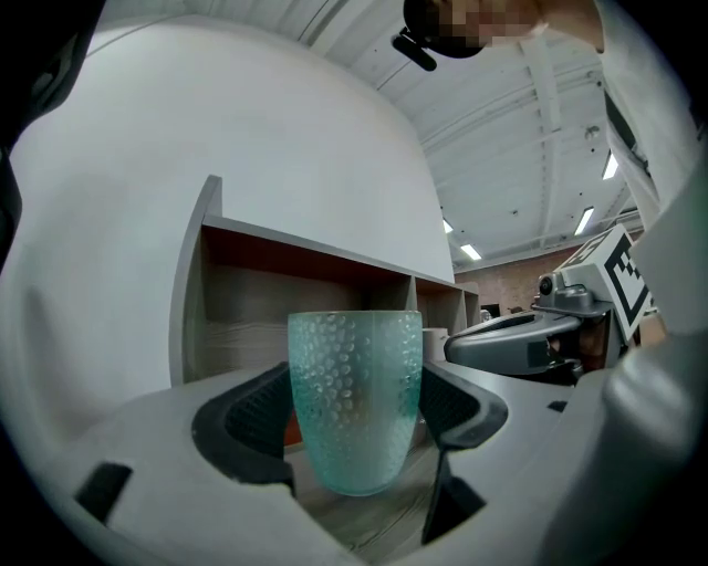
- Estimate how far from the lens pixel x=356, y=175 is.
a) 46.1 centimeters
b) 26.9 centimeters
- a
- Quick one: pixel x=303, y=144 nearer the lens than pixel x=420, y=179?
a) No
b) Yes
- b
- how far away is pixel x=334, y=418 from pixel x=356, y=175
a) 37.6 centimeters
b) 82.7 centimeters
c) 25.4 centimeters
d) 55.8 centimeters
- d
- Does pixel x=218, y=292 appear deeper in the image than pixel x=404, y=213?
a) Yes
b) No
- b
